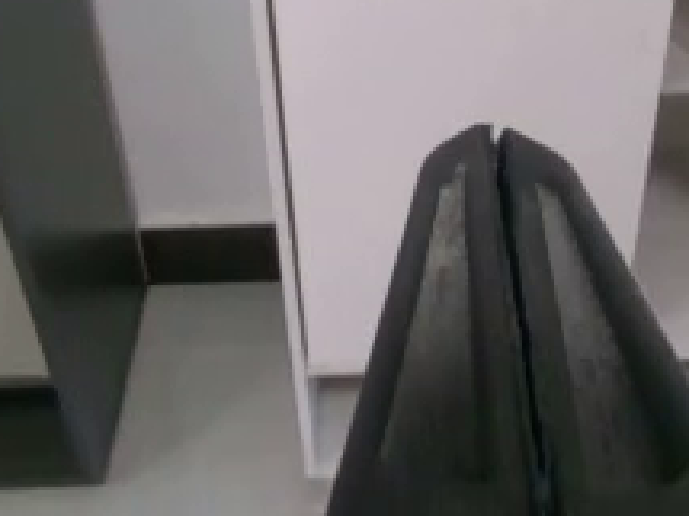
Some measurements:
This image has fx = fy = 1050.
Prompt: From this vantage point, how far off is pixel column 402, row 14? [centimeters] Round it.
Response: 63cm

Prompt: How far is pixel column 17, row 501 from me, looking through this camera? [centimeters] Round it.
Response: 92cm

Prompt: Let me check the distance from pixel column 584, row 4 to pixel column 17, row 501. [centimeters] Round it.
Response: 62cm

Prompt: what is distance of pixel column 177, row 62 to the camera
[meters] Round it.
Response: 0.95m

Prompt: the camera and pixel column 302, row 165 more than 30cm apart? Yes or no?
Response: Yes

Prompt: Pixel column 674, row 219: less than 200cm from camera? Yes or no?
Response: Yes

